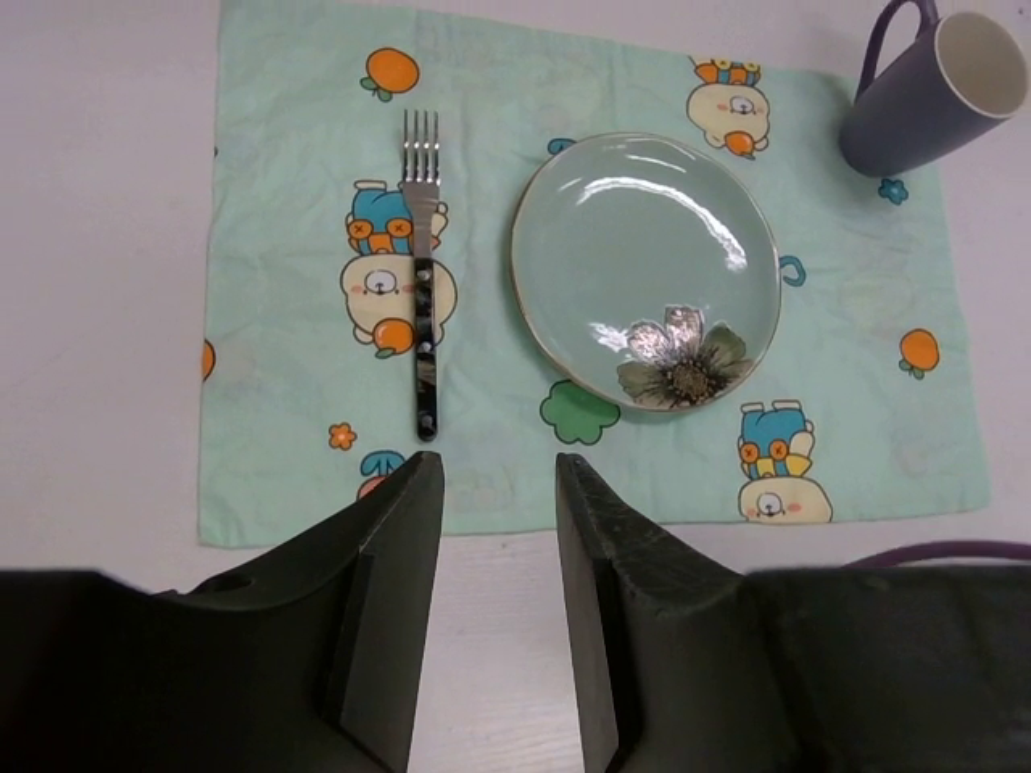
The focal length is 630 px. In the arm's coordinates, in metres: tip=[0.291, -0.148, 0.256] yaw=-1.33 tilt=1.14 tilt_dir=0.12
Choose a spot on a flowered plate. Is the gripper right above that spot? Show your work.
Flowered plate: pixel (646, 277)
Going straight down, the gripper lands at: (417, 513)
Gap right in the image ≈ 0.153 m
Gap up in the image ≈ 0.161 m
Image right, in the arm's axes = (cos(yaw), sin(yaw)) = (cos(-1.33), sin(-1.33)) = (0.238, -0.971)
Image up, in the arm's axes = (-sin(yaw), cos(yaw)) = (0.971, 0.238)
Move = gap right × image right + gap up × image up = 0.153 × (0.238, -0.971) + 0.161 × (0.971, 0.238) = (0.193, -0.110) m
New position = tip + move = (0.291, -0.148) + (0.193, -0.110) = (0.484, -0.258) m
Distance to move = √(0.193² + (-0.110)²) = 0.222 m
Lined up (within 0.02 m)? 0.222 ≥ 0.02, so no
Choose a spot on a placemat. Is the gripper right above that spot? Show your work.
Placemat: pixel (854, 422)
Going straight down, the gripper lands at: (417, 513)
Gap right in the image ≈ 0.319 m
Gap up in the image ≈ 0.066 m
Image right, in the arm's axes = (cos(yaw), sin(yaw)) = (cos(-1.33), sin(-1.33)) = (0.238, -0.971)
Image up, in the arm's axes = (-sin(yaw), cos(yaw)) = (0.971, 0.238)
Move = gap right × image right + gap up × image up = 0.319 × (0.238, -0.971) + 0.066 × (0.971, 0.238) = (0.140, -0.294) m
New position = tip + move = (0.291, -0.148) + (0.140, -0.294) = (0.431, -0.442) m
Distance to move = √(0.140² + (-0.294)²) = 0.326 m
Lined up (within 0.02 m)? 0.326 ≥ 0.02, so no
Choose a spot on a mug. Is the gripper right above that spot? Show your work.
Mug: pixel (943, 105)
Going straight down, the gripper lands at: (417, 513)
Gap right in the image ≈ 0.335 m
Gap up in the image ≈ 0.265 m
Image right, in the arm's axes = (cos(yaw), sin(yaw)) = (cos(-1.33), sin(-1.33)) = (0.238, -0.971)
Image up, in the arm's axes = (-sin(yaw), cos(yaw)) = (0.971, 0.238)
Move = gap right × image right + gap up × image up = 0.335 × (0.238, -0.971) + 0.265 × (0.971, 0.238) = (0.337, -0.262) m
New position = tip + move = (0.291, -0.148) + (0.337, -0.262) = (0.628, -0.410) m
Distance to move = √(0.337² + (-0.262)²) = 0.427 m
Lined up (within 0.02 m)? 0.427 ≥ 0.02, so no
